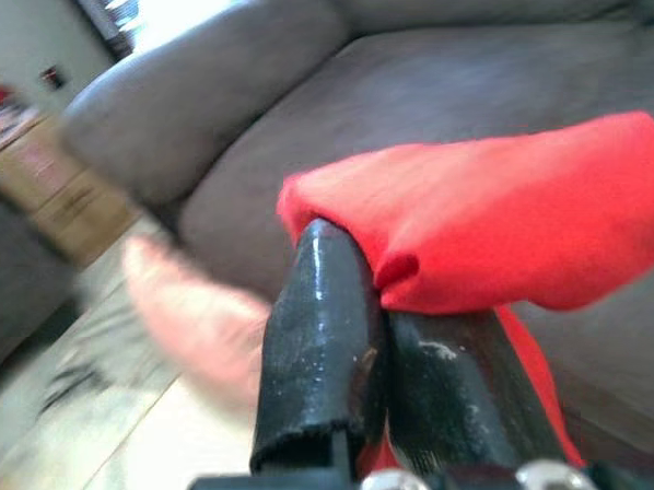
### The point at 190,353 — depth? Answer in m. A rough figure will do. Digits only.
0.68

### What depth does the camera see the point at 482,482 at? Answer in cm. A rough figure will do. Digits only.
5

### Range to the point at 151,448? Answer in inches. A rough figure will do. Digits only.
35

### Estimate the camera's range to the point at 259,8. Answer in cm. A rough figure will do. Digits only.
80

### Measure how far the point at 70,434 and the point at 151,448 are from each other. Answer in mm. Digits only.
237

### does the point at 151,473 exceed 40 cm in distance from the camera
yep

